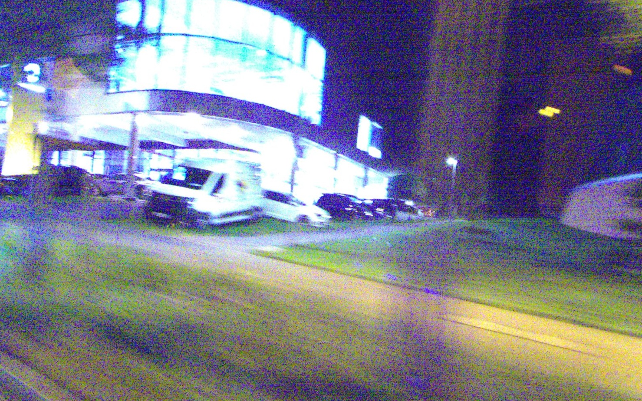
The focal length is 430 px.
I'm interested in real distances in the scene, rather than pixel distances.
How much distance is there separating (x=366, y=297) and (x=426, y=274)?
416 cm

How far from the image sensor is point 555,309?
23.2 ft

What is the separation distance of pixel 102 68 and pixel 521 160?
31564 millimetres

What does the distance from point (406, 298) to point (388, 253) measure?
4793mm

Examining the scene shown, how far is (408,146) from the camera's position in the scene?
4586 centimetres

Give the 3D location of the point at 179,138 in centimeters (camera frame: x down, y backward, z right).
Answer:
(-454, -3385, -1080)

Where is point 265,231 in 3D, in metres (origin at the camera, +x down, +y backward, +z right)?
(1.16, -16.56, -2.08)

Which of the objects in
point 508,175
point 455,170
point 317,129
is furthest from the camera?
point 508,175

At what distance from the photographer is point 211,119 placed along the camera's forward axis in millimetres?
23446

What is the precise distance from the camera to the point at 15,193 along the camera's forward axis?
19.4 m

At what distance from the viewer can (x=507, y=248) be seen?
13679 millimetres

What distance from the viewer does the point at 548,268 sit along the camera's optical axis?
1026cm

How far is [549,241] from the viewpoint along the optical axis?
15.8 meters

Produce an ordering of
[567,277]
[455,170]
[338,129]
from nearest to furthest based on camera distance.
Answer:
[455,170] → [567,277] → [338,129]

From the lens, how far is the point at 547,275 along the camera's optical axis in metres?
9.50

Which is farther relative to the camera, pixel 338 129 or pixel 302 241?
pixel 338 129

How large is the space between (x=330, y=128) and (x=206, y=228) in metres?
16.1

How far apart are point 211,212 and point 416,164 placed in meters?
38.0

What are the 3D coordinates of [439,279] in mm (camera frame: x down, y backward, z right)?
(511, -2829, 799)

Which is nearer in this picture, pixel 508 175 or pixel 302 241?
pixel 302 241

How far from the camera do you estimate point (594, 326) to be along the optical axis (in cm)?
637

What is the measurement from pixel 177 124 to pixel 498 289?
22458 mm
